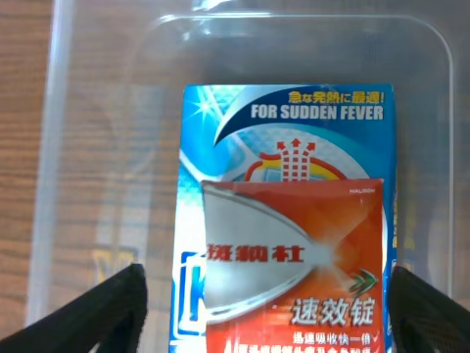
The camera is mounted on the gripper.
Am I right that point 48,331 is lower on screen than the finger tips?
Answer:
Yes.
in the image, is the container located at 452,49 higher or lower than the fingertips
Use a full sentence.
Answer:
The container located at 452,49 is higher in the image.
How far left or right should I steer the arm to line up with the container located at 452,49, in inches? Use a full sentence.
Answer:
The left-right offset of the container located at 452,49 with respect to the end effector is 4.1 in to the right.
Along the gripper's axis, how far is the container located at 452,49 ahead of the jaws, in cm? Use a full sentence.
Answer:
Looking down the gripper's axis, the fingertips are behind the container located at 452,49 by 12.0 cm.
